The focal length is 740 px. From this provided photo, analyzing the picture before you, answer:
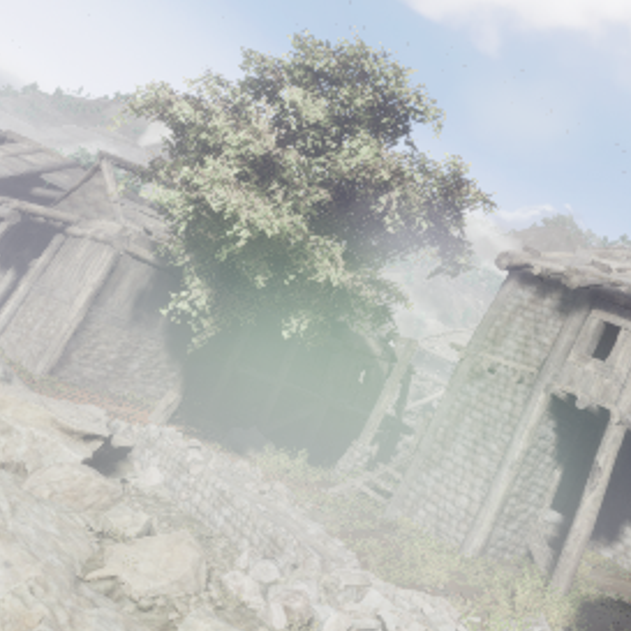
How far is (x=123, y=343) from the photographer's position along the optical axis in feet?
97.6

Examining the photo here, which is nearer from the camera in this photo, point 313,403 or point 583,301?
point 583,301

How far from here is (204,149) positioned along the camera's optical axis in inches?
892

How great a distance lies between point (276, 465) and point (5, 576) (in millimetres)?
12574

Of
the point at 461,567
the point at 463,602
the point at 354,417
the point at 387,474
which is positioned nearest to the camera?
the point at 463,602

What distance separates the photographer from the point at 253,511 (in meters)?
15.0

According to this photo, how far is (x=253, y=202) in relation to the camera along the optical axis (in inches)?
740

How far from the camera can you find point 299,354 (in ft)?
113

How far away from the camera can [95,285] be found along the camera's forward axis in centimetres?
2853

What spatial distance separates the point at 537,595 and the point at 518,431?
12.2ft

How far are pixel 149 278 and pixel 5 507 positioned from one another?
17771 mm

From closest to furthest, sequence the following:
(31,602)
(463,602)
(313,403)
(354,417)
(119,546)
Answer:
(31,602)
(119,546)
(463,602)
(313,403)
(354,417)

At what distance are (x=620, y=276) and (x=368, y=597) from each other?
10413mm

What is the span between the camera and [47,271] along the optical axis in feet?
106

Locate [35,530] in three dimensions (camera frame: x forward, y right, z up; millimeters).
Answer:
(12501, -3741, -2880)

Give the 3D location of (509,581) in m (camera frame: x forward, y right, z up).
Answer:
(17.07, 4.42, -5.74)

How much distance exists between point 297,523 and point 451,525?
4.54 metres

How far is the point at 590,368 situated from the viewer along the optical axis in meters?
17.8

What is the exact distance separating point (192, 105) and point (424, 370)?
55502 mm

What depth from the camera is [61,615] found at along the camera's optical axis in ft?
33.8

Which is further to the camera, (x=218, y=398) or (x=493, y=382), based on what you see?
(x=218, y=398)

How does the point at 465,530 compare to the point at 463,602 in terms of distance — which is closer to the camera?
the point at 463,602

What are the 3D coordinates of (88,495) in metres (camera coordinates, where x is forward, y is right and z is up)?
(14.30, -3.52, -2.82)
